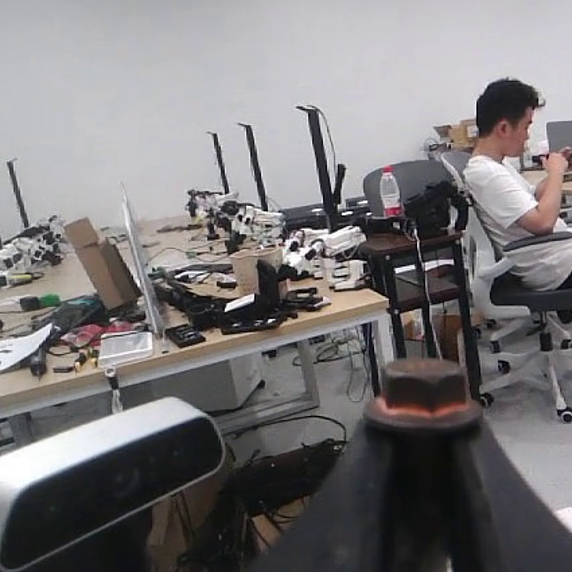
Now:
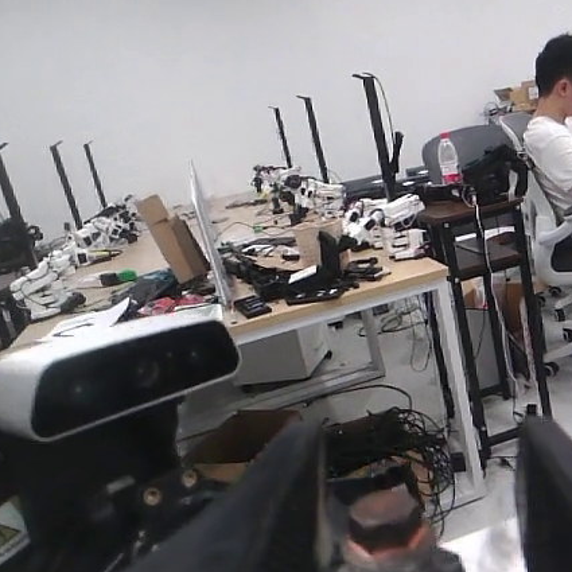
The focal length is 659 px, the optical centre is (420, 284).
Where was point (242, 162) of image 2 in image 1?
[176, 186]
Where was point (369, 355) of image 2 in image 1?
[304, 385]
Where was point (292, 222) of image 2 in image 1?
[228, 249]
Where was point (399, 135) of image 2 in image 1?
[341, 167]
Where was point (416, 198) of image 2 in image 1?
[357, 230]
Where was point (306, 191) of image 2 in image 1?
[243, 218]
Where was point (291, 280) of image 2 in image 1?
[227, 309]
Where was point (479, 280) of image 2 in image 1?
[418, 312]
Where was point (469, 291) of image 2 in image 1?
[407, 322]
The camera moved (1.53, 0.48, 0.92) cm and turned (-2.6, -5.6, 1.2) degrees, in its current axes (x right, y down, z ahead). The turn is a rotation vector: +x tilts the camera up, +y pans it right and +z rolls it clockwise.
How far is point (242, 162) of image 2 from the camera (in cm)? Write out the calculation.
Same point in image 1: (176, 186)
Lens distortion: small
Corrected for the turn = (176, 186) rotated by (2.6, 5.6, -1.2) degrees = (243, 163)
Shift in x = 243 - 242 = 1 px, too small to triangulate
Estimated depth ≈ 415.6 cm
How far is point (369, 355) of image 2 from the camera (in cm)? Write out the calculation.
Same point in image 1: (304, 385)
Lens distortion: small
Corrected for the turn = (304, 385) rotated by (2.6, 5.6, -1.2) degrees = (372, 355)
Shift in x = 372 - 369 = 3 px, too small to triangulate
Estimated depth ≈ 305.2 cm
